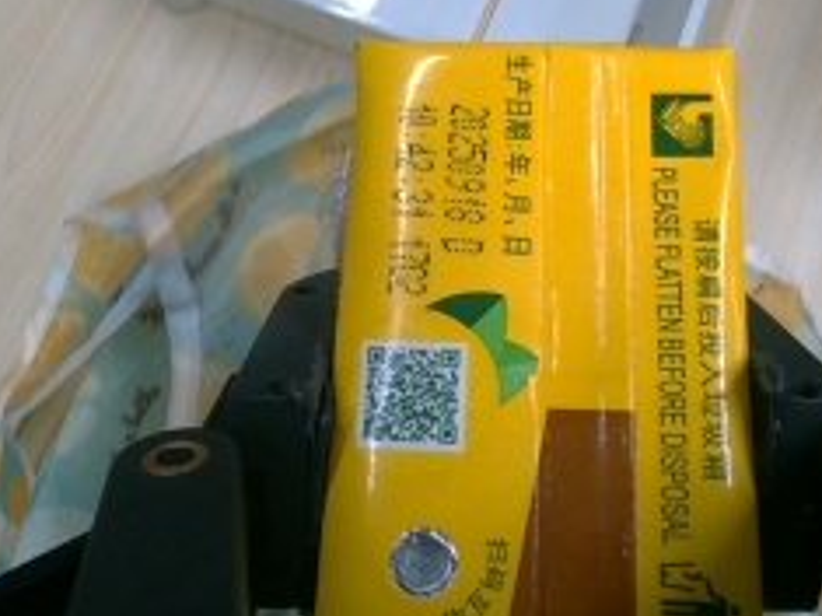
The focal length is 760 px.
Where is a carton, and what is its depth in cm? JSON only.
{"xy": [540, 369], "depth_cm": 7.7}
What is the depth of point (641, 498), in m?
0.074
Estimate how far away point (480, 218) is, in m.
0.081
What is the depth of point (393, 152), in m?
0.083
